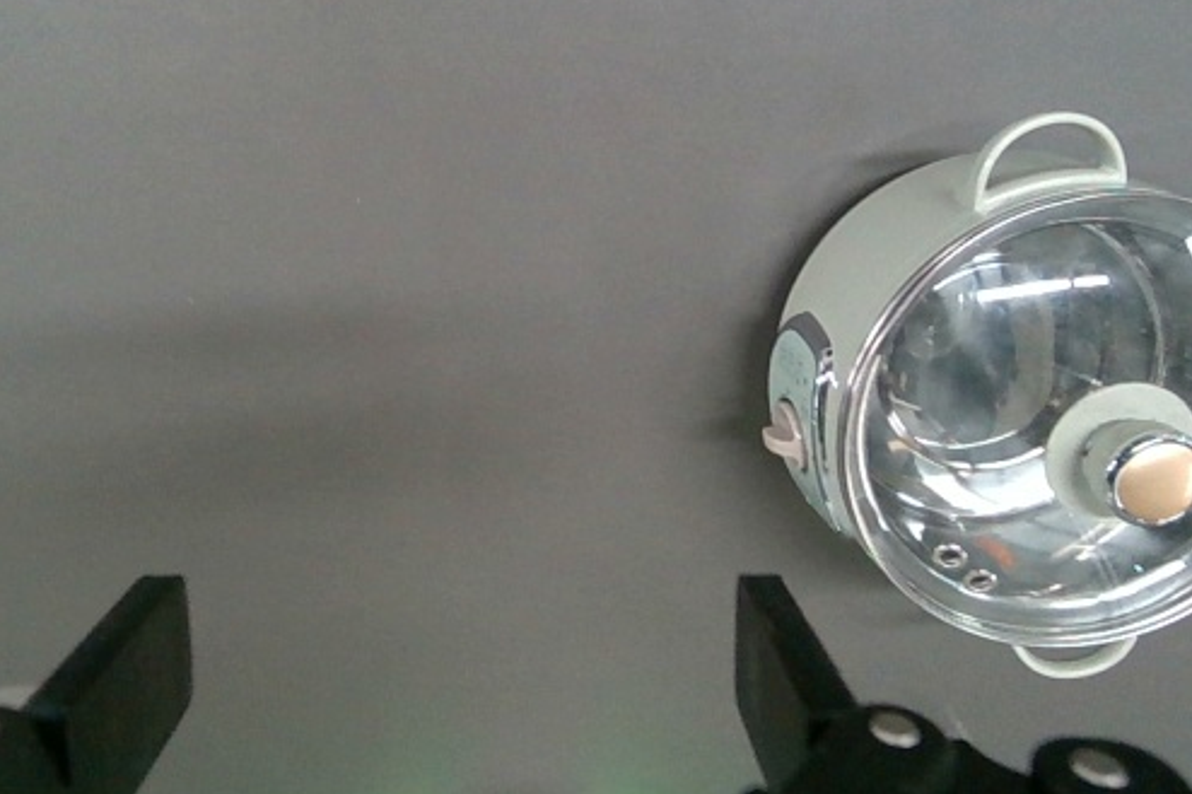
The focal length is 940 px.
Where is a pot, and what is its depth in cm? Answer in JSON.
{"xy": [1019, 394], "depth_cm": 53.3}
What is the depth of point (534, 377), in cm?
59.3
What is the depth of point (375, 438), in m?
0.605
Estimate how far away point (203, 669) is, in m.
0.653
